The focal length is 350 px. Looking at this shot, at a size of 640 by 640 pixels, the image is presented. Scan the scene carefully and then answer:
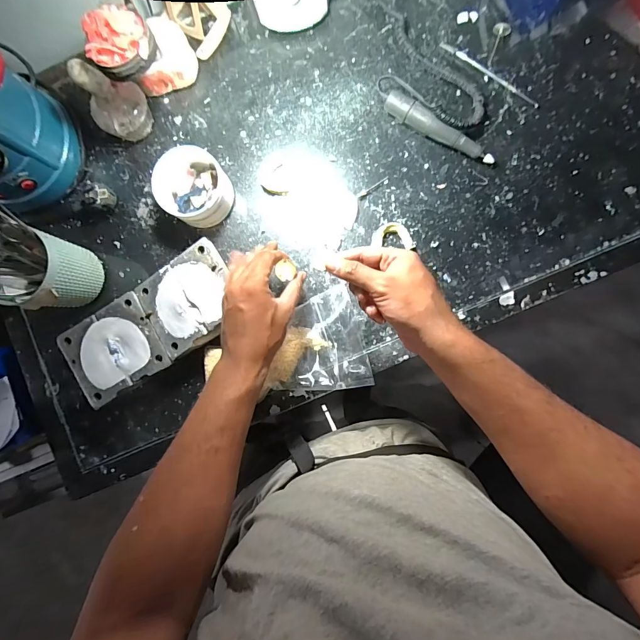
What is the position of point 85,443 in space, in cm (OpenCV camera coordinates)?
(-34.7, 18.3, 51.1)

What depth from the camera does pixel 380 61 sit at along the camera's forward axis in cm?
50.3

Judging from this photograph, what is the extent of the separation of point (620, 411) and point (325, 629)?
140.1cm

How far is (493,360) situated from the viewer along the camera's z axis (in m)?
0.30

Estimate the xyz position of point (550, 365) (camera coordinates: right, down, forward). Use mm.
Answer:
(802, 157, 1236)

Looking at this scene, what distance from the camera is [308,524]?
0.27 metres

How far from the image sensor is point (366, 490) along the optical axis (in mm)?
289

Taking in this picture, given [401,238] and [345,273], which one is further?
[401,238]

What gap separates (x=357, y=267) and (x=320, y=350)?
16.7 centimetres

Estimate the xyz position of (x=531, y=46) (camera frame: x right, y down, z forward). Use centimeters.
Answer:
(29.5, -38.4, 49.3)

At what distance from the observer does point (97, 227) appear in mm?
517

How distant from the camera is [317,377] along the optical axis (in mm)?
467

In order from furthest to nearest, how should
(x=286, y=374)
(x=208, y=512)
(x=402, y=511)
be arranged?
1. (x=286, y=374)
2. (x=208, y=512)
3. (x=402, y=511)

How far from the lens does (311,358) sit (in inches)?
18.77

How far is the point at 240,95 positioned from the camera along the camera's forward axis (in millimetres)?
512

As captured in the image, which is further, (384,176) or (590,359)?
(590,359)

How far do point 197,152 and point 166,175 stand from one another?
0.06 metres

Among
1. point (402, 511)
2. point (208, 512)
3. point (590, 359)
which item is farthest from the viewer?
point (590, 359)

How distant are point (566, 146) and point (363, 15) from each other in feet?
1.12

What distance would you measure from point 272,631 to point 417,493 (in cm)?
14.4

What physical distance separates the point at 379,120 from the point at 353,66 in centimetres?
8.9

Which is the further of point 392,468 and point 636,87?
point 636,87

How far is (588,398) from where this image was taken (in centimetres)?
119.7
